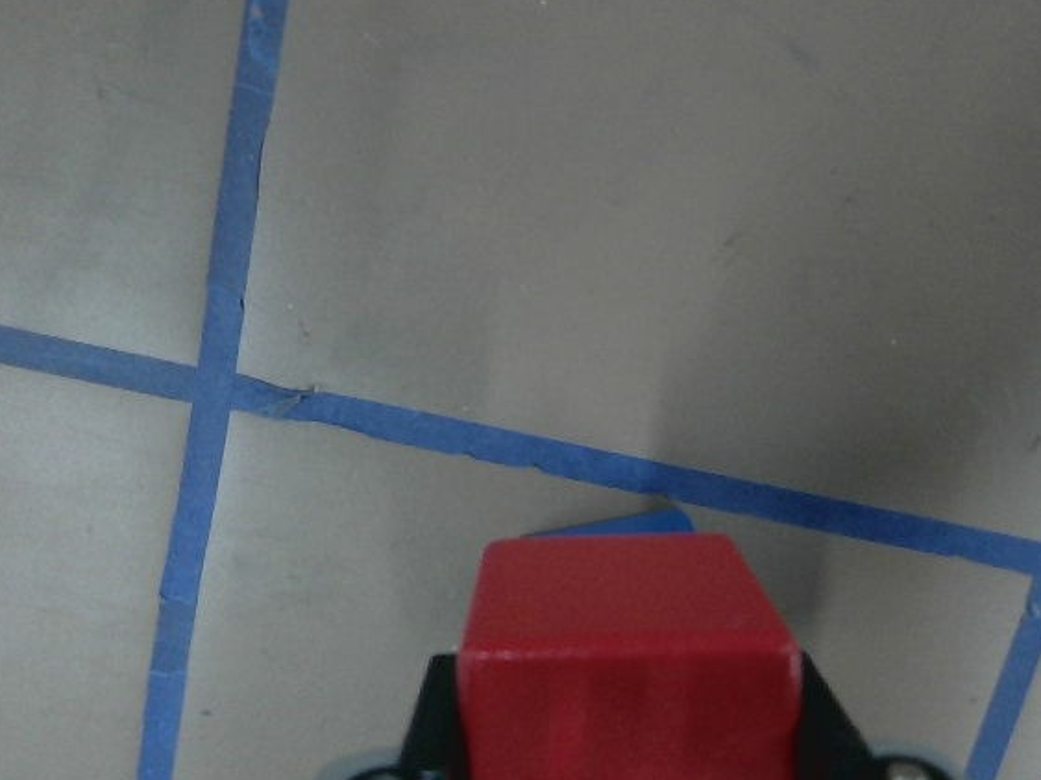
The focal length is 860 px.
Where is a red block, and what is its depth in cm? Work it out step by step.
Position in the image: (629, 664)
Edge pixels: (459, 682), (799, 682)
Span in the image = 799 - 459 = 340 px
True span ≈ 5.2 cm
Depth = focal length · true span / span in the image = 860 · 5.2 / 340 = 13.2 cm
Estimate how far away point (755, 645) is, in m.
0.128
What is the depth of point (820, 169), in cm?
21.8
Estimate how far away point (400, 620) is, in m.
0.240
